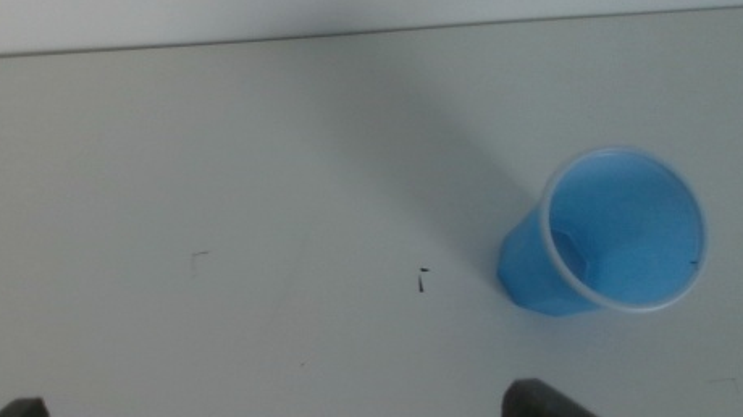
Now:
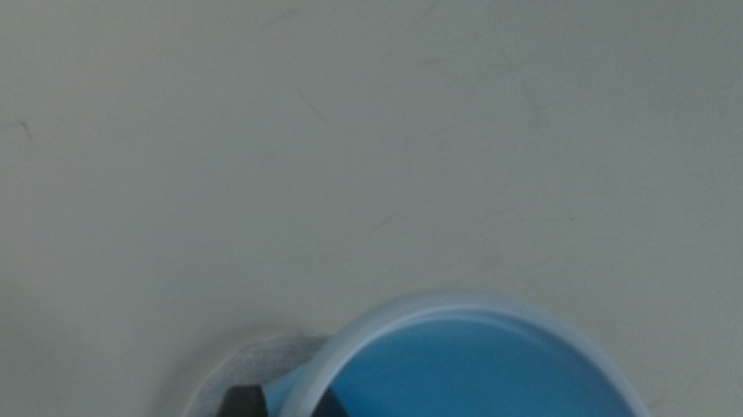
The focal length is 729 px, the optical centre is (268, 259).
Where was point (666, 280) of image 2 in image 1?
out of view
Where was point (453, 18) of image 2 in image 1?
out of view
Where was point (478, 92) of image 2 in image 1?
out of view
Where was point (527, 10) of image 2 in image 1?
out of view
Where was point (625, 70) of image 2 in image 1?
out of view
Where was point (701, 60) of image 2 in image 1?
out of view
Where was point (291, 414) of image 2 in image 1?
on the gripper
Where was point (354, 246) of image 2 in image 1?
out of view
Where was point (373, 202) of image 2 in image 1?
out of view
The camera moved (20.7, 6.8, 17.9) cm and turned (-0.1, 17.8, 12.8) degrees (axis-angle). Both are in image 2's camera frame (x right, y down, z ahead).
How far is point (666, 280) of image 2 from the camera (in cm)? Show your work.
In image 1: out of view, so can't triangulate
Depth ≈ 30.0 cm
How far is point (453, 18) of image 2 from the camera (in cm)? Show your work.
In image 1: out of view, so can't triangulate
Depth ≈ 31.9 cm
